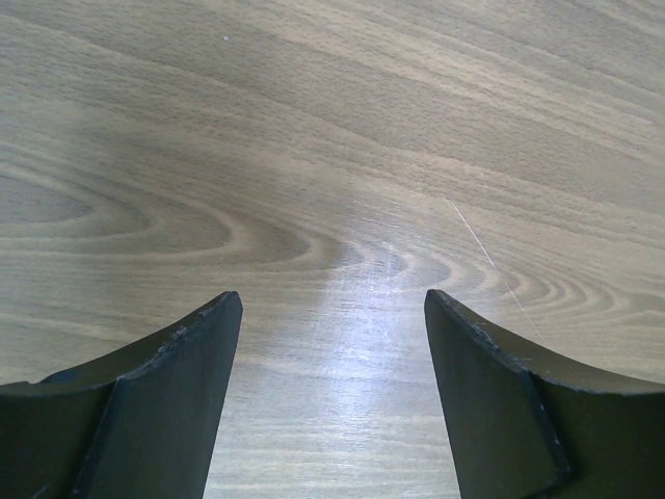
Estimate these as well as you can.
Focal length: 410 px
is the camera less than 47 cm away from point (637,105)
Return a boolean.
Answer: true
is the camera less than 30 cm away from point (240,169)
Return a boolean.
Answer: true
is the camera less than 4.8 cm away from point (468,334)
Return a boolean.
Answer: false
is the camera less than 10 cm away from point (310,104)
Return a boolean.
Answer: false
